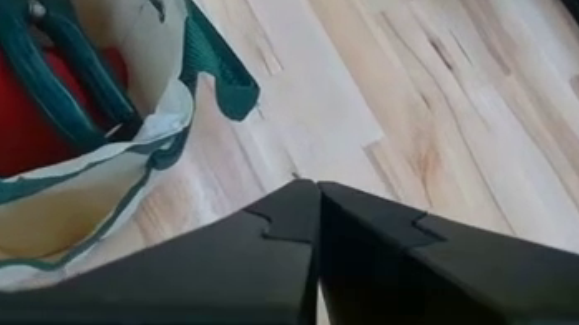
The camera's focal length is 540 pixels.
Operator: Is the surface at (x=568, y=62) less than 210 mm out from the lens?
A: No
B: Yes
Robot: A: No
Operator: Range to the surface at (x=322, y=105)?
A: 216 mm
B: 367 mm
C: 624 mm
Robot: B: 367 mm
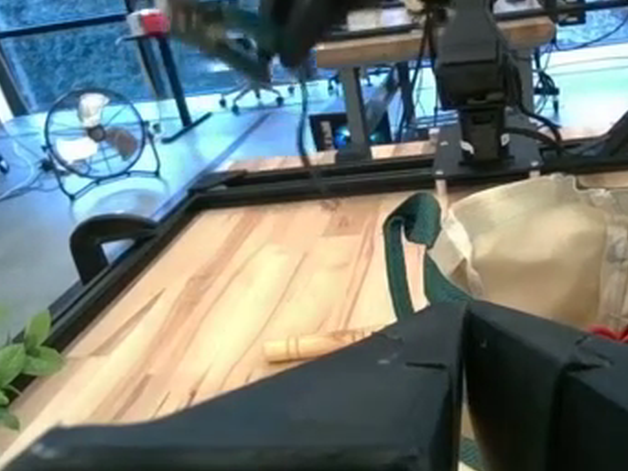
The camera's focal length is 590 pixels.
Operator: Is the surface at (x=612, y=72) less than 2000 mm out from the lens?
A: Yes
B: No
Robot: B: No
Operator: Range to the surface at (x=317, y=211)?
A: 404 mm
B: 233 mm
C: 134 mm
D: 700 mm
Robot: D: 700 mm
